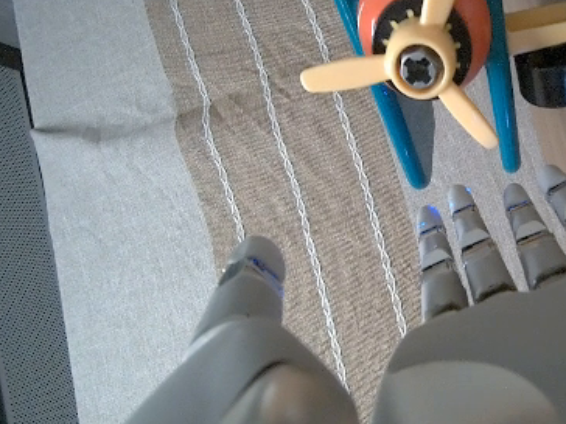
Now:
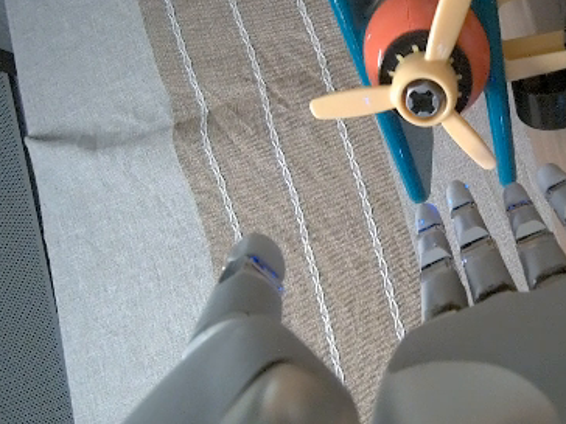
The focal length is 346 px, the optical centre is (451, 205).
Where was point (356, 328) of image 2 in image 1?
[358, 322]
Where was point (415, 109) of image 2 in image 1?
[411, 79]
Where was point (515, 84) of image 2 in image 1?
[518, 59]
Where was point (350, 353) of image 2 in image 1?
[351, 347]
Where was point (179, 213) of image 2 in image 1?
[181, 205]
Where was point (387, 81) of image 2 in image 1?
[381, 50]
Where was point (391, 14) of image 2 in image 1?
out of view
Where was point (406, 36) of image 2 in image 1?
[401, 0]
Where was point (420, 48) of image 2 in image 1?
[415, 13]
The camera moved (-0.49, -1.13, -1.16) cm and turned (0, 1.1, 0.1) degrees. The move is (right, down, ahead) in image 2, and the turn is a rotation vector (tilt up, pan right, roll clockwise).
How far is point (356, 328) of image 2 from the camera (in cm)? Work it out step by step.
Same point in image 1: (358, 322)
Lens distortion: small, but non-square pixels can throw off triangulation
Depth ≈ 52.5 cm
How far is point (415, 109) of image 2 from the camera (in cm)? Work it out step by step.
Same point in image 1: (411, 79)
Lens distortion: small, but non-square pixels can throw off triangulation
Depth ≈ 18.9 cm
